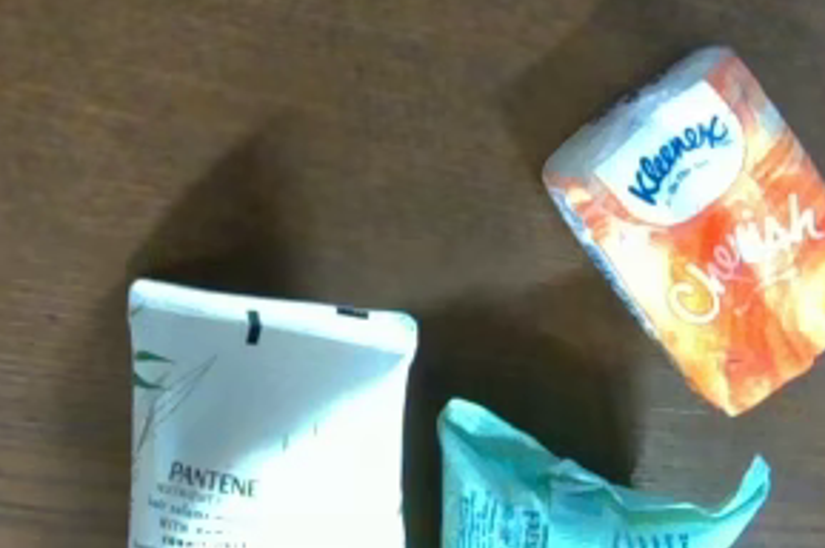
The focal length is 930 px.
If the photo is cropped starting at the upper edge, would the orange-red pack at (700, 206) be removed before the tube at (269, 378)? -> yes
Swinging the camera left or right would put the tube at (269, 378) farther from the centre of view. Which is it? -> right
